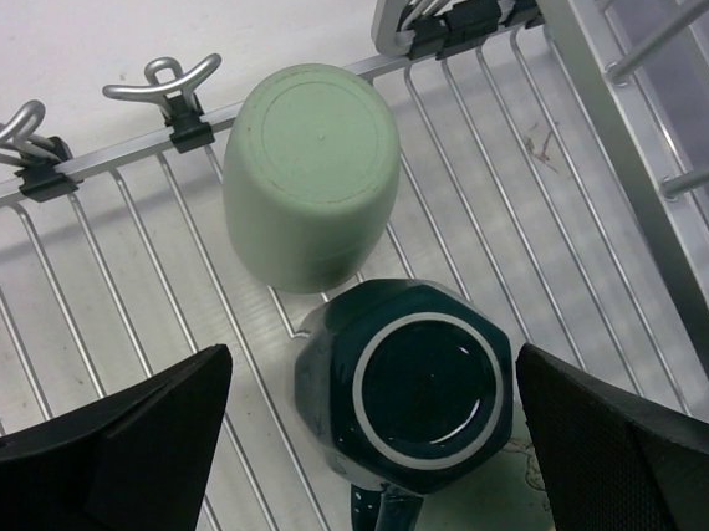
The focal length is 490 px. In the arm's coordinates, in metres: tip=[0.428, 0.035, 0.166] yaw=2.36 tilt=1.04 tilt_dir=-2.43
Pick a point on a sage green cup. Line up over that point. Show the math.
Sage green cup: at (311, 156)
Going straight down, the gripper lands at: (371, 350)
Offset right in the picture ≈ -0.020 m
Offset up in the picture ≈ 0.061 m
Picture right, in the arm's axes = (cos(yaw), sin(yaw)) = (cos(2.36), sin(2.36)) = (-0.710, 0.704)
Picture up, in the arm's axes = (-sin(yaw), cos(yaw)) = (-0.704, -0.710)
Move = offset right × picture right + offset up × picture up = -0.020 × (-0.710, 0.704) + 0.061 × (-0.704, -0.710) = (-0.029, -0.057) m
New position = tip + move = (0.428, 0.035) + (-0.029, -0.057) = (0.399, -0.022) m
Length of the move = √((-0.029)² + (-0.057)²) = 0.064 m
Lined up already (within 0.02 m)? 0.064 ≥ 0.02, so no
